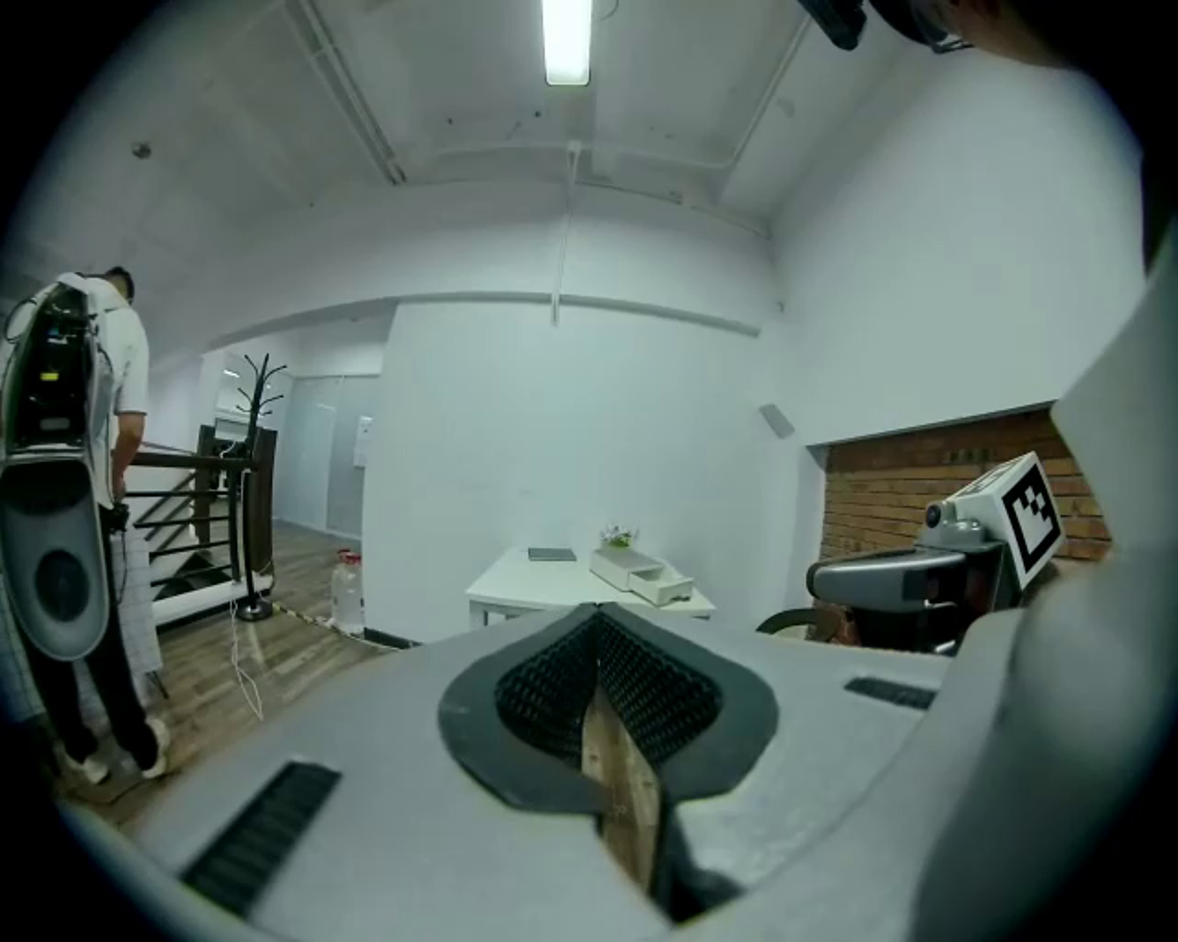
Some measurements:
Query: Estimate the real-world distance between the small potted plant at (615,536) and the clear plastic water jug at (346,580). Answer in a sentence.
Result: Between the small potted plant at (615,536) and the clear plastic water jug at (346,580), the distance is 172.9 cm.
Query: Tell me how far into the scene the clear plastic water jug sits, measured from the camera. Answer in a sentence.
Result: The clear plastic water jug has a depth from the camera of 137.3 cm.
